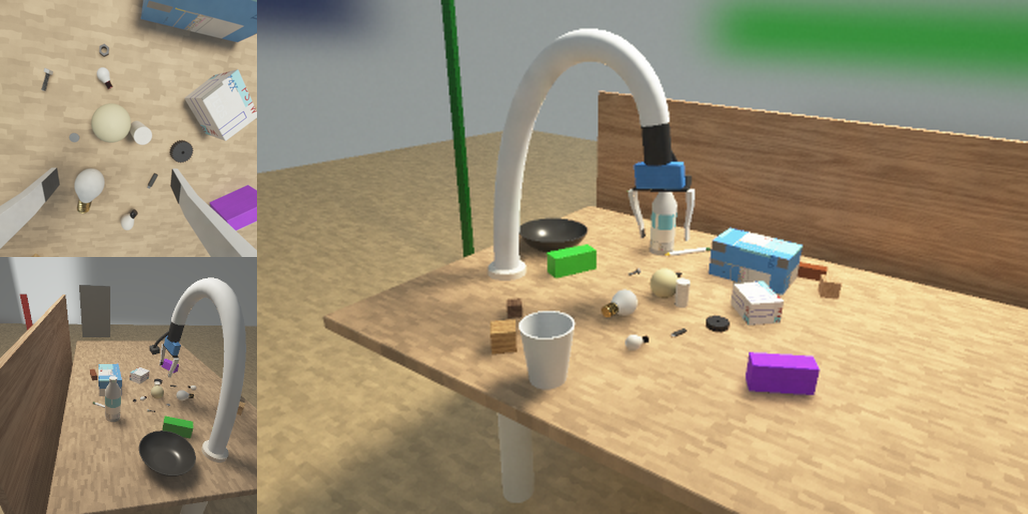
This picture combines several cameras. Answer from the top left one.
How far away from the viewer does the nut at (x=105, y=47) sit?
21.6 cm

Out of the coin at (x=74, y=137) and the bolt at (x=46, y=78), which one is the farther away?
The coin

whether the ball at (x=111, y=123) is farther from the viewer than the plug at (x=152, y=180)
True or false?
False

what is the distance from camera to the point at (x=61, y=150) minus the distance to the point at (x=103, y=21)
3.9 cm

How far away from the viewer does the bulb at (x=88, y=188) sit?
21.9 cm

Say the depth of the cylinder at (x=140, y=132).
20.3 cm

